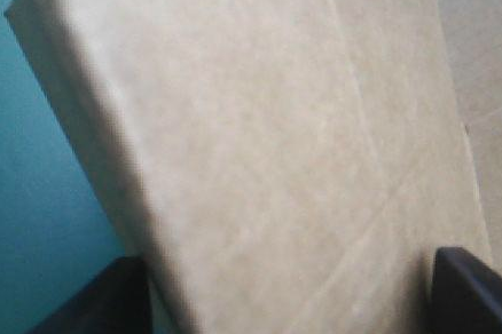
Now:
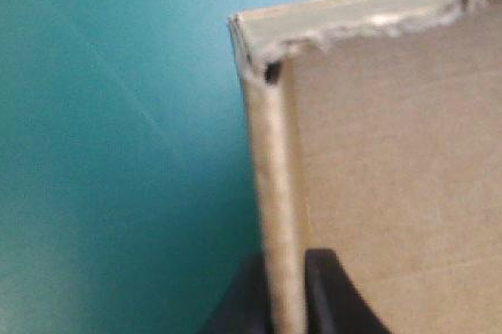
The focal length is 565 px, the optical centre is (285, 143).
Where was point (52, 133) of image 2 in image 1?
out of view
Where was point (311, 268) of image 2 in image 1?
on the gripper
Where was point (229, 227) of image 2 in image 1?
[85, 256]
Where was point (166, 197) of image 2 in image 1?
[21, 234]
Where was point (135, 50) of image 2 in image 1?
out of view
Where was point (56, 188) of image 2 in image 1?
out of view
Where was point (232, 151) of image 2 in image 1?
[84, 187]
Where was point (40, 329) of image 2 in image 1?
out of view
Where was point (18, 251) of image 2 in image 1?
out of view
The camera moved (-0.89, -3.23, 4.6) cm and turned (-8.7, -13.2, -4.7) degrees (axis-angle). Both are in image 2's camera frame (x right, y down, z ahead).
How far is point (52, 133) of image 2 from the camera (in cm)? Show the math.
Same point in image 1: out of view, so can't triangulate
Estimated depth ~ 25.7 cm
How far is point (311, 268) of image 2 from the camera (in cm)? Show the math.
Same point in image 1: it moves with the camera, so can't triangulate
Estimated depth ~ 10.6 cm
